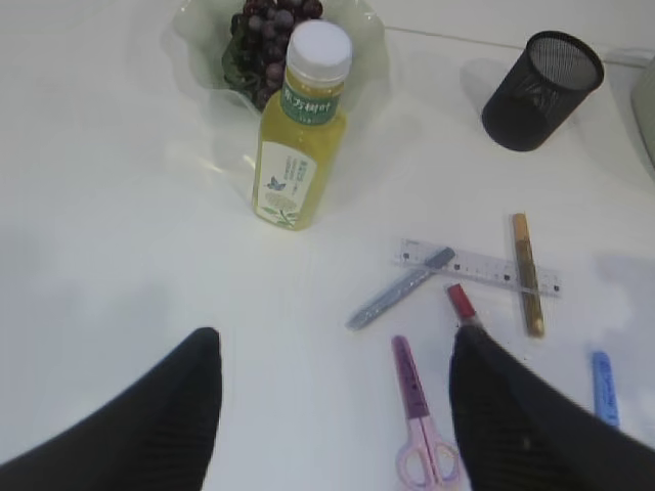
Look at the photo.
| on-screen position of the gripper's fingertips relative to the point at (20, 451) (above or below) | above |
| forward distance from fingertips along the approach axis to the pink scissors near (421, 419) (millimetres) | 229 |
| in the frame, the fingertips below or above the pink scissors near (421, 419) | above |
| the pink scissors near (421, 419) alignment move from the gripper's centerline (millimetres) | 72 to the right, then 222 down |
